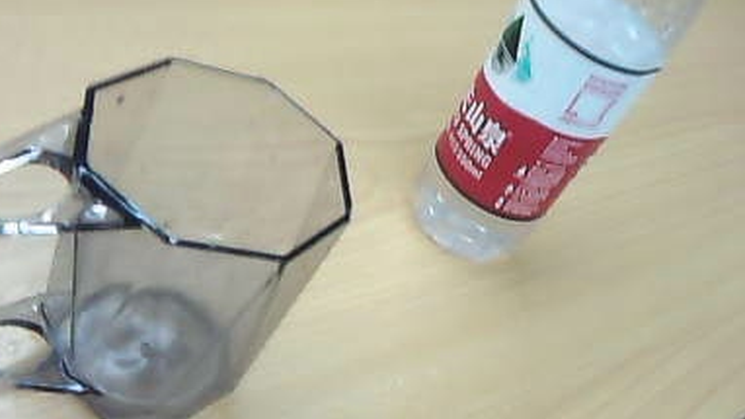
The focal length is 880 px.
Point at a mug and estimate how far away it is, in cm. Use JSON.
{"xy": [203, 205], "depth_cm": 30.1}
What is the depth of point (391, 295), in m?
0.401
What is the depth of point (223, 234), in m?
0.303
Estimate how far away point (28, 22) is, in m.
0.422
